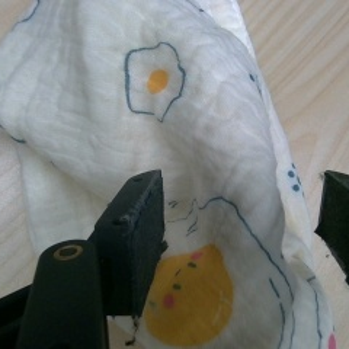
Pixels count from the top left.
depth at the cloth located at (198,123) (centimetres):
10.1
point (144,196) to the cloth located at (198,123) dist (centimetres):
3.3
depth at point (223,137) (centimetres):
9.6
